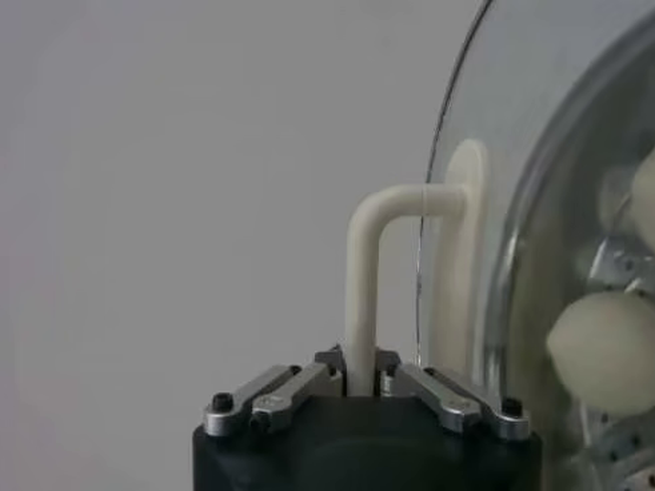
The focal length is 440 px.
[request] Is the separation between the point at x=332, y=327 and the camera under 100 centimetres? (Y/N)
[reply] Y.
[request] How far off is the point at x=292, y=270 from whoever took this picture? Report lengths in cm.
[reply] 50.6 centimetres.
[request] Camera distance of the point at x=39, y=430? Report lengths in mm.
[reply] 534 millimetres.
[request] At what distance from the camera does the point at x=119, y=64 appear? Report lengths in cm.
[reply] 48.4 centimetres.
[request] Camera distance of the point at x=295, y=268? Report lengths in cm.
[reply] 50.5 centimetres.
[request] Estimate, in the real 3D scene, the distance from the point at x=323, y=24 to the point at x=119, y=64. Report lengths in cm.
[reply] 22.7 centimetres.
